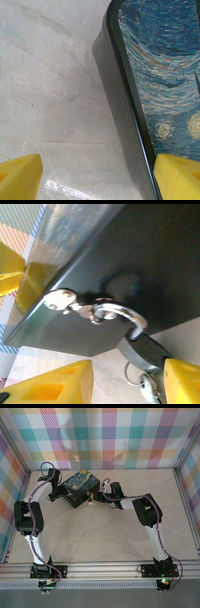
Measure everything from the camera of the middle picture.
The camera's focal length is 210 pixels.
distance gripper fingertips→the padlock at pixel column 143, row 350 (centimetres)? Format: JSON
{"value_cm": 2.4}
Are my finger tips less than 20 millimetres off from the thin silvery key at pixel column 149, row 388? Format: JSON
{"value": false}
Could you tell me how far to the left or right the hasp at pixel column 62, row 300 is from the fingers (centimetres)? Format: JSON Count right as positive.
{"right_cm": -3.1}
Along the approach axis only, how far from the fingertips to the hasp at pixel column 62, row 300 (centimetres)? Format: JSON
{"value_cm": 1.9}
